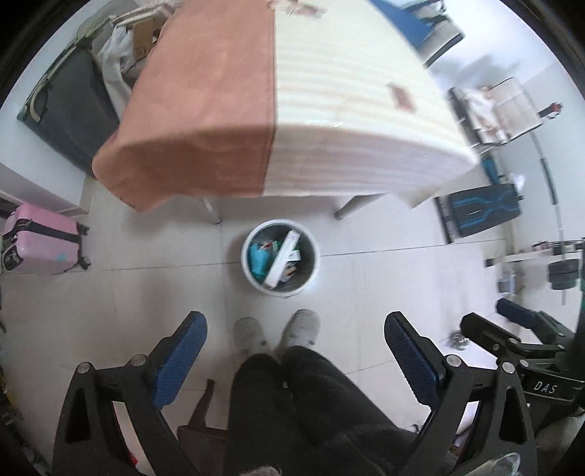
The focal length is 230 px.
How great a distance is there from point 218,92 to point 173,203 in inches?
31.39

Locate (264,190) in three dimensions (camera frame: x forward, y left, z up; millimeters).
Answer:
(464, 71, 127)

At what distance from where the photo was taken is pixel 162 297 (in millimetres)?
852

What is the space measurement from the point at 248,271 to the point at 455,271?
1.261 meters

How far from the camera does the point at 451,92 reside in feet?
3.028

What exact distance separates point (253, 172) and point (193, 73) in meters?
0.223

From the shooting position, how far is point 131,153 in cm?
24.1

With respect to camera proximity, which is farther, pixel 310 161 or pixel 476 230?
pixel 476 230

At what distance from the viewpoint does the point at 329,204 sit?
1051mm

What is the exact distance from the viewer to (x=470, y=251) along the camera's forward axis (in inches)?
48.22

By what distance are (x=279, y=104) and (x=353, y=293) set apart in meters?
0.898

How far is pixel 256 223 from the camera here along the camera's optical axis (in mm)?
972

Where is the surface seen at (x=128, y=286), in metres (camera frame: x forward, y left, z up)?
(0.822, 0.791, -0.171)

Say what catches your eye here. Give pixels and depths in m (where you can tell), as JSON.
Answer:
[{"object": "brown cloth", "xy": [205, 109], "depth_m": 0.255}, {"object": "table", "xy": [347, 121], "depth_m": 0.293}, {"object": "long white box", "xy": [281, 258], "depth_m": 0.740}, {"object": "teal packet", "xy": [257, 258], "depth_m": 0.759}, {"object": "white round bin", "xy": [245, 271], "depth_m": 0.687}, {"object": "pink suitcase", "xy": [40, 240]}]

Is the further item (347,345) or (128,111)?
(347,345)

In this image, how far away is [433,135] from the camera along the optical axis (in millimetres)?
335

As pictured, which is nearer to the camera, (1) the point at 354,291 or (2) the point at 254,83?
(2) the point at 254,83

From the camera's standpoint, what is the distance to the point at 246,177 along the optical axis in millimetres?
392
